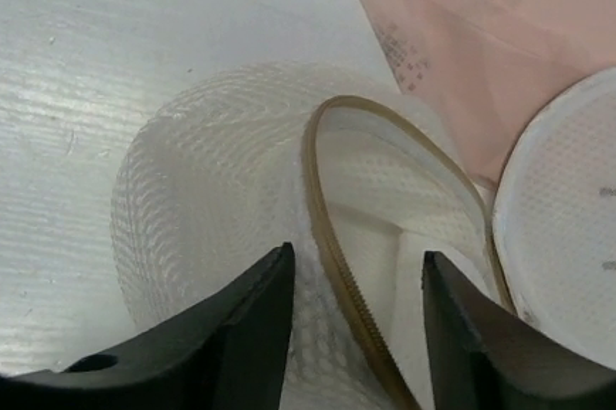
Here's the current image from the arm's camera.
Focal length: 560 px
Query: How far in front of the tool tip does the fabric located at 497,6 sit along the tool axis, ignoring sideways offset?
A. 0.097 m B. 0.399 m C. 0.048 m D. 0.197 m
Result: D. 0.197 m
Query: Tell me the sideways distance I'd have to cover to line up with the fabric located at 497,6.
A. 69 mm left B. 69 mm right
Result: B. 69 mm right
